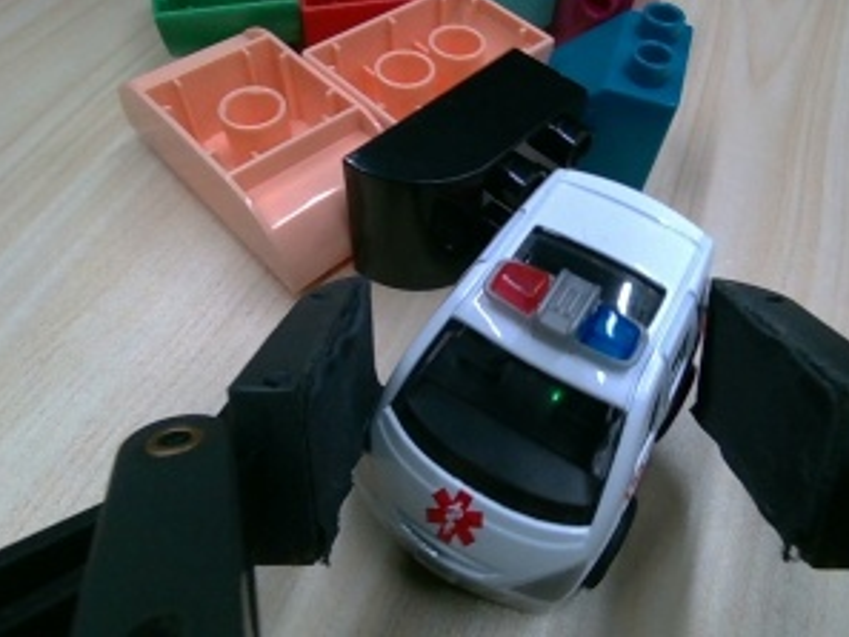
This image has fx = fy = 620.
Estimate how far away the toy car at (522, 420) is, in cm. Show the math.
Physical size ≈ 6.3 cm
Edges: (454, 580), (624, 187)
Apparent size = sqrt((624 - 454)^2 + (580 - 187)^2) = 428 px
Depth = focal length * physical size / apparent size = 620 * 6.3 / 428 = 9.1 cm
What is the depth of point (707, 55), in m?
0.189
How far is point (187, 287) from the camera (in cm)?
12.7
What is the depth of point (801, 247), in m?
0.148
